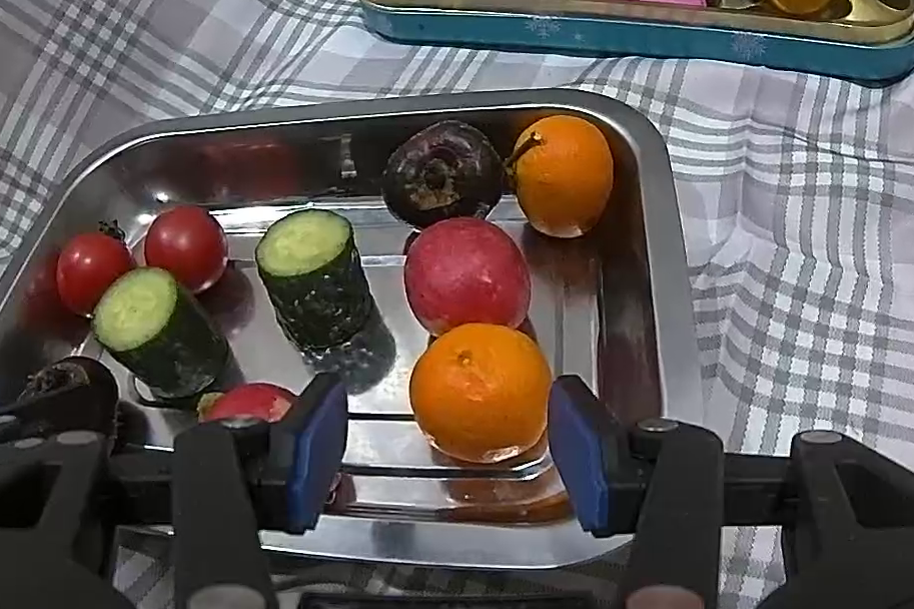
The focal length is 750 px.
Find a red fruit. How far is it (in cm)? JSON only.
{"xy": [468, 271], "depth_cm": 22.4}
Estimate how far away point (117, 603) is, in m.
0.05
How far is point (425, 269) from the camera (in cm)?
22.9
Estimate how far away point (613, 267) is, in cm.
25.3
